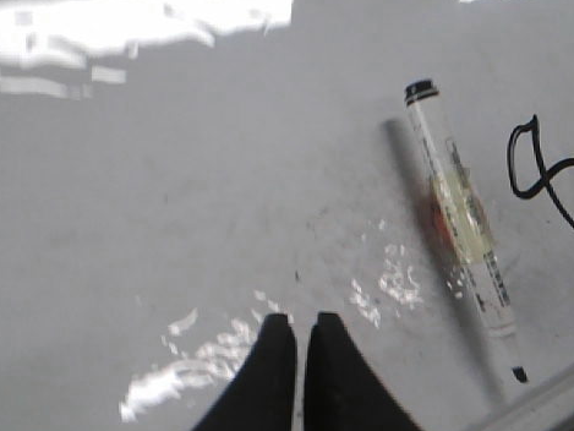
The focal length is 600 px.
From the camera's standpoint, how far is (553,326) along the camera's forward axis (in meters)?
0.304

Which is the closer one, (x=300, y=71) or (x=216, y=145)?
(x=216, y=145)

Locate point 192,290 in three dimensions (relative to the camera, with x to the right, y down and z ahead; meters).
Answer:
(-0.036, 0.029, 0.233)

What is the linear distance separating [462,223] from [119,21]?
6.64 inches

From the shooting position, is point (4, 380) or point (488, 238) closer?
point (4, 380)

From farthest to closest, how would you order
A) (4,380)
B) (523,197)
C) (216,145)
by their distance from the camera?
(523,197) > (216,145) > (4,380)

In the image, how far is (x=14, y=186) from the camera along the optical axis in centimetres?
21.4

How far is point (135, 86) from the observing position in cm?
23.9

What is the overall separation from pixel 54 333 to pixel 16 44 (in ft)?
0.343

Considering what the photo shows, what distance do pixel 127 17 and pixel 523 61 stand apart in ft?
0.727

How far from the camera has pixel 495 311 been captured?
0.904 feet

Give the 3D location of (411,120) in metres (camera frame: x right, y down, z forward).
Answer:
(0.058, -0.044, 0.278)

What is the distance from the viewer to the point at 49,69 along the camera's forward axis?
225 millimetres

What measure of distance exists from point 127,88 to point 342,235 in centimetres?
10.8

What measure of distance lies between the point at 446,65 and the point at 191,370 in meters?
0.200

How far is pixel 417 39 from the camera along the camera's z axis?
12.13 inches

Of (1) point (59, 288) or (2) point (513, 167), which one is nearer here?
(1) point (59, 288)

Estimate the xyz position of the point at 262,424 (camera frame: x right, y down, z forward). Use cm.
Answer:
(-0.3, 2.6, 7.7)

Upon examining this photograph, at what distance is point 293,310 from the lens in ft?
0.814

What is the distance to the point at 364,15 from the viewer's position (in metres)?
0.296

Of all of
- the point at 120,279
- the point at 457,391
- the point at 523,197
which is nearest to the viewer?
the point at 120,279

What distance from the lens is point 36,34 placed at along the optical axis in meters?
0.226

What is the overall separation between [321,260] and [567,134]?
0.181 meters
